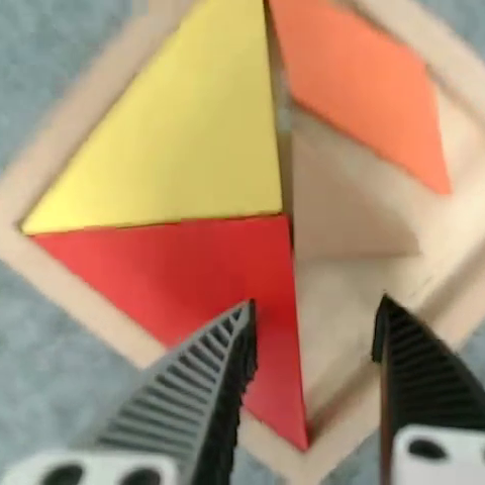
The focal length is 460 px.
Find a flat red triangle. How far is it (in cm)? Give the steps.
Pixel: (190, 267)
Opposite edges: (166, 346), (269, 217)
Apparent span = sqrt((269 - 166)^2 + (346 - 217)^2) = 165 px
Real span ≈ 4.7 cm
Depth = focal length * real span / apparent span = 460 * 4.7 / 165 = 13.1 cm
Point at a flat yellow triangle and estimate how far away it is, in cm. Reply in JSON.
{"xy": [180, 141], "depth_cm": 11.8}
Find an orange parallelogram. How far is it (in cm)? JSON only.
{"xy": [366, 85], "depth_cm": 11.6}
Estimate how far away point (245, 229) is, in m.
0.122
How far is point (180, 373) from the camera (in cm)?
9.4
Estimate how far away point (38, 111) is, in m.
0.128
